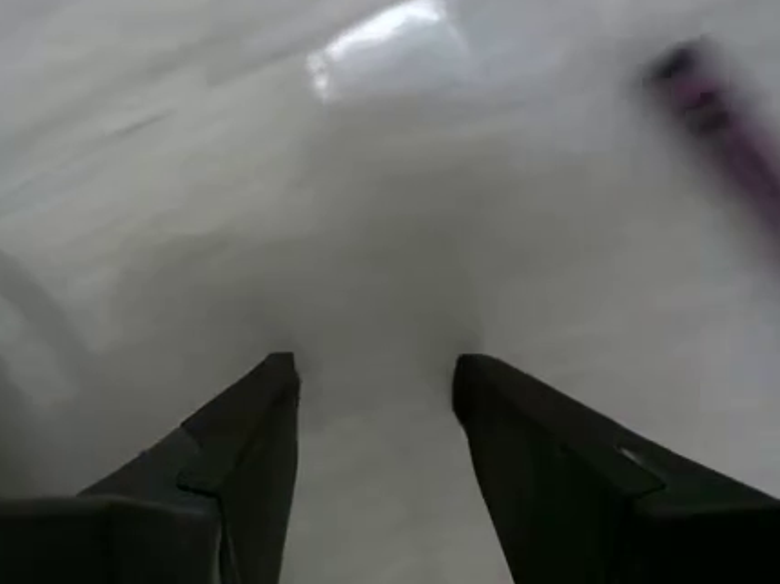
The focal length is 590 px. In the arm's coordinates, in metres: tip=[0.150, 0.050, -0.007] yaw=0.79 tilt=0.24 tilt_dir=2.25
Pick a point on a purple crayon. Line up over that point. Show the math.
Purple crayon: at (759, 173)
Spot straight below the gripper: (382, 382)
Offset right in the image ≈ 0.060 m
Offset up in the image ≈ 0.037 m
Image right, in the arm's axes = (cos(yaw), sin(yaw)) = (cos(0.79), sin(0.79)) = (0.704, 0.710)
Image up, in the arm's axes = (-sin(yaw), cos(yaw)) = (-0.710, 0.704)
Move = offset right × image right + offset up × image up = 0.060 × (0.704, 0.710) + 0.037 × (-0.710, 0.704) = (0.016, 0.069) m
Target = tip + move = (0.150, 0.050) + (0.016, 0.069) = (0.166, 0.119) m
Distance to move = √(0.016² + 0.069²) = 0.071 m
Lined up before moving (within 0.02 m)? 0.071 ≥ 0.02, so no
